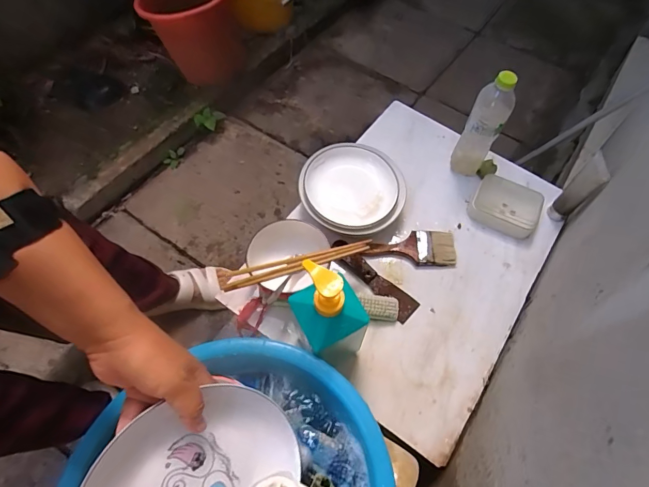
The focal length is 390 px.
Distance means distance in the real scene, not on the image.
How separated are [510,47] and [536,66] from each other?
0.476ft

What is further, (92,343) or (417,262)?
(417,262)

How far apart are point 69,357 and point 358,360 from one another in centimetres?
82.5

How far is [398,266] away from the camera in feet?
2.298

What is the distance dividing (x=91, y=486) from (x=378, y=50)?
63.85 inches

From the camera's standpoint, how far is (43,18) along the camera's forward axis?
4.671 feet

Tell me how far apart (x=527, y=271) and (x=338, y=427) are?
0.454 meters

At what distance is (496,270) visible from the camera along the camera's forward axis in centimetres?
70.4

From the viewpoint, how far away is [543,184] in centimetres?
79.4

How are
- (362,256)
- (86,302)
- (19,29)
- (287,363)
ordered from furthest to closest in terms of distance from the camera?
(19,29) → (362,256) → (287,363) → (86,302)

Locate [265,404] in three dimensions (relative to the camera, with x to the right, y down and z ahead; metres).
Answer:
(-0.058, 0.163, 0.403)

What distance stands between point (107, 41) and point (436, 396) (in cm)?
164.1

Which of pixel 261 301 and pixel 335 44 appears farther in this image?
pixel 335 44

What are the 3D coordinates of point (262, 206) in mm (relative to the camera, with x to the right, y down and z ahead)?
(-187, -114, 1231)

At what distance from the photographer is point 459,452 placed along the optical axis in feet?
1.782

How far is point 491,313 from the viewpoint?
657 mm

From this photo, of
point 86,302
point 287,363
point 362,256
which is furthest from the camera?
point 362,256

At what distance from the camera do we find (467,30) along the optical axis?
1.633 metres

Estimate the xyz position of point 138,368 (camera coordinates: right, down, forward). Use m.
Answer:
(-0.150, 0.102, 0.331)

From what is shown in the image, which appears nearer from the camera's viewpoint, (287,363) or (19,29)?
(287,363)

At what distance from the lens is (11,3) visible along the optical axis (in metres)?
1.379

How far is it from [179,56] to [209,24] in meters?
0.169

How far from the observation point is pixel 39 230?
32.3 cm
